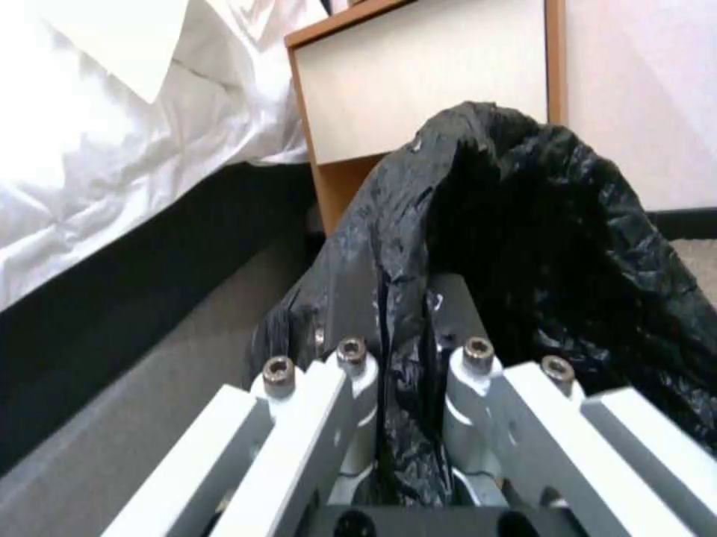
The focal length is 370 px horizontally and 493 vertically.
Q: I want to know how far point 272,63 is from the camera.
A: 26.9 inches.
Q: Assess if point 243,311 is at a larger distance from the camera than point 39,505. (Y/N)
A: Y.
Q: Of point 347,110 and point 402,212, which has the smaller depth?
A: Point 402,212.
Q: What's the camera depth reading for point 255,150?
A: 25.0 inches.
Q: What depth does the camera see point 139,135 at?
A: 16.6 inches.
